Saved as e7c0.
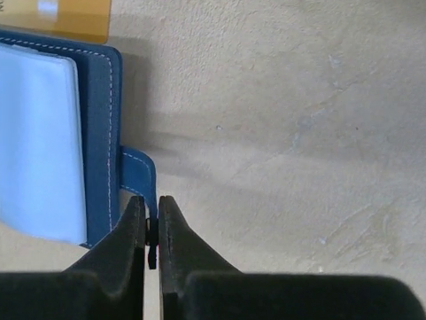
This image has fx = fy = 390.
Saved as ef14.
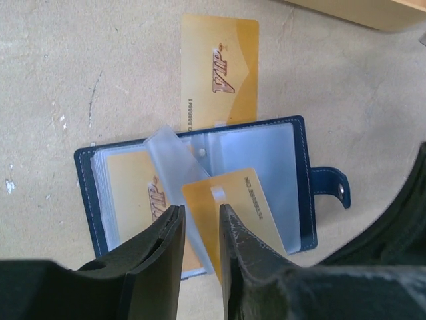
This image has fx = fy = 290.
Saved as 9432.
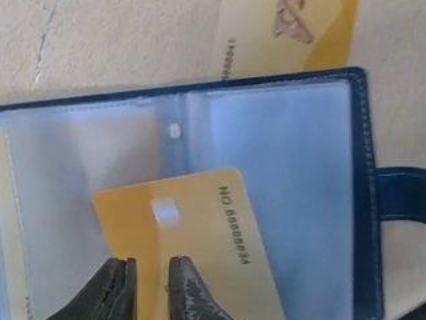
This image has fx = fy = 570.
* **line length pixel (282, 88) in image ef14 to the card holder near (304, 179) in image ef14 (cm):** 7
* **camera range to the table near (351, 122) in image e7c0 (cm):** 17
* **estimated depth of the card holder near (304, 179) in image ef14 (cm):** 21
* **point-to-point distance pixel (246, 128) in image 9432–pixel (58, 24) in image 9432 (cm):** 7
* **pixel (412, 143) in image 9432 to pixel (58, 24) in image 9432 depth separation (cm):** 5
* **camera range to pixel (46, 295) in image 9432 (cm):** 19
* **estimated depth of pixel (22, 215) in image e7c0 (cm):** 18
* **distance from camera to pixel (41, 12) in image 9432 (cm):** 19
